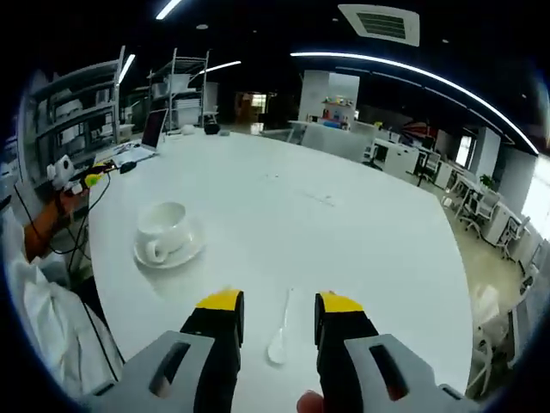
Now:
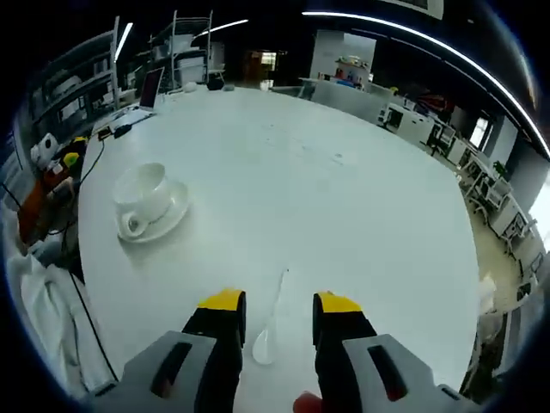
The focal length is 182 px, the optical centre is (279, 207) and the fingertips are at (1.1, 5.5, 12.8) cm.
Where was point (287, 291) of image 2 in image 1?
[292, 305]
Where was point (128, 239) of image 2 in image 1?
[150, 265]
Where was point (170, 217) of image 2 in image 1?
[188, 248]
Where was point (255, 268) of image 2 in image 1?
[264, 287]
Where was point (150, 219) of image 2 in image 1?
[171, 249]
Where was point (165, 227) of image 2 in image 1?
[185, 256]
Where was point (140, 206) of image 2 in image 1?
[163, 237]
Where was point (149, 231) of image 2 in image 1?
[170, 259]
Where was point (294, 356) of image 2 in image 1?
[297, 358]
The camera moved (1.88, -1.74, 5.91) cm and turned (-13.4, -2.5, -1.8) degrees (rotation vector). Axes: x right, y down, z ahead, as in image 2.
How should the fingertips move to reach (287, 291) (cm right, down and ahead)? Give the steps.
In image 1: (292, 305)
Lens distortion: too large to triangulate
Estimated depth ≈ 20.3 cm
Right of the camera ≈ 1.0 cm
Down from the camera ≈ 10.1 cm
Offset = (right, down, depth) − fingertips = (1.0, 10.1, 20.3) − (1.1, 5.5, 12.8) = (-0.1, 4.6, 7.5) cm
Between the fingers? no
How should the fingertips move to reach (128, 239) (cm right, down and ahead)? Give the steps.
In image 1: (150, 265)
Lens distortion: too large to triangulate
Estimated depth ≈ 19.0 cm
Right of the camera ≈ -21.5 cm
Down from the camera ≈ 4.5 cm
Offset = (right, down, depth) − fingertips = (-21.5, 4.5, 19.0) − (1.1, 5.5, 12.8) = (-22.6, -1.0, 6.2) cm
Between the fingers? no
